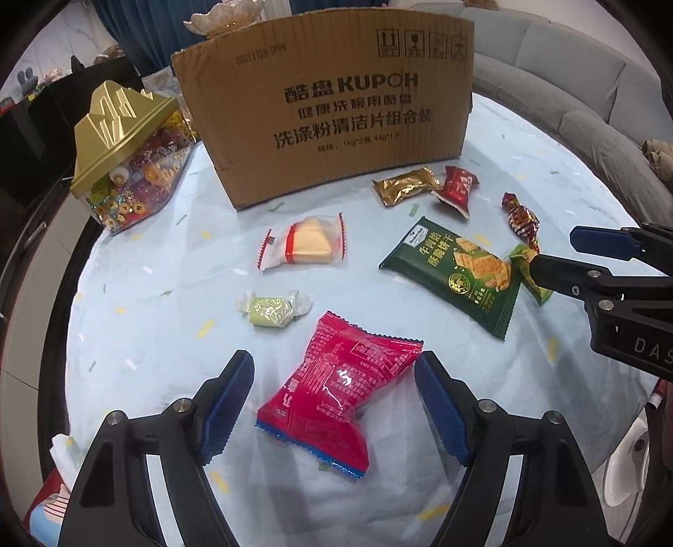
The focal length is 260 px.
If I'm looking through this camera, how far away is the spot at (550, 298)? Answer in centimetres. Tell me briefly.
Maybe 13.3 centimeters.
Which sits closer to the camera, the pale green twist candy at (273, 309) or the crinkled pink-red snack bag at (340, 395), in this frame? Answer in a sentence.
The crinkled pink-red snack bag is closer to the camera.
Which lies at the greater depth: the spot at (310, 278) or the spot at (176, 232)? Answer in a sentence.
The farther one is the spot at (176, 232).
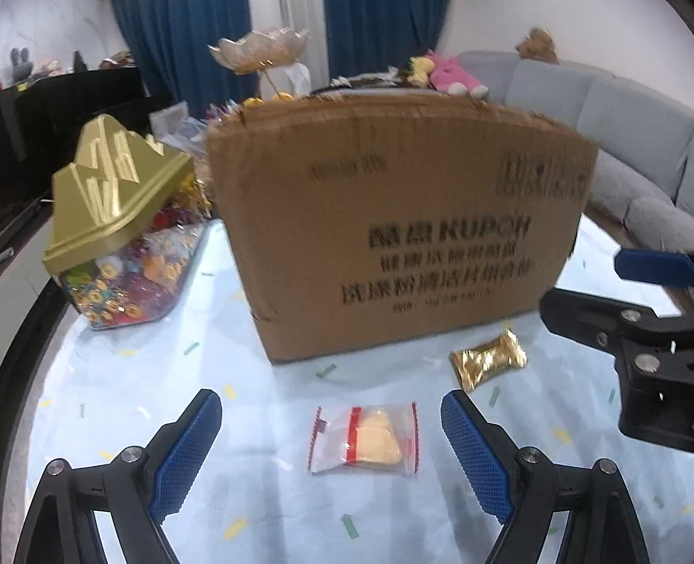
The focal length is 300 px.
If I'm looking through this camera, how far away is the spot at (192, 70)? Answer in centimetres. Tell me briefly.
Maybe 177.0 centimeters.
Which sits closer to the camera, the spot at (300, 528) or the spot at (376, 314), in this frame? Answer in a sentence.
The spot at (300, 528) is closer to the camera.
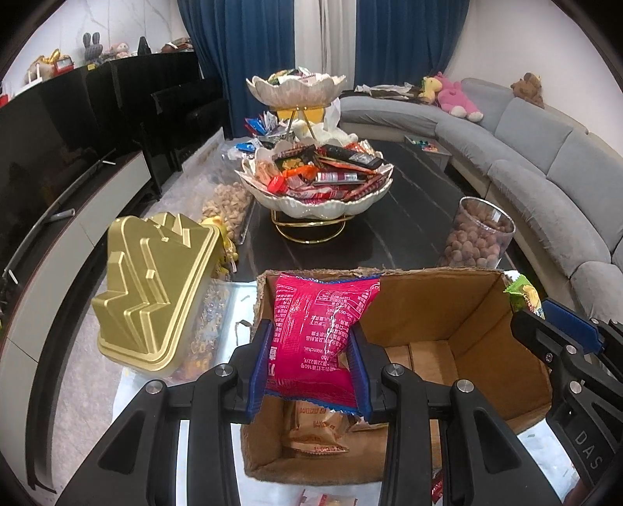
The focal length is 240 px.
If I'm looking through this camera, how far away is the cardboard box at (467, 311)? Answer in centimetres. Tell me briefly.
Maybe 22.7 centimeters.
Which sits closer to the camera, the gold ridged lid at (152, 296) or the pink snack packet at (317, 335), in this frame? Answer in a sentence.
The pink snack packet is closer to the camera.
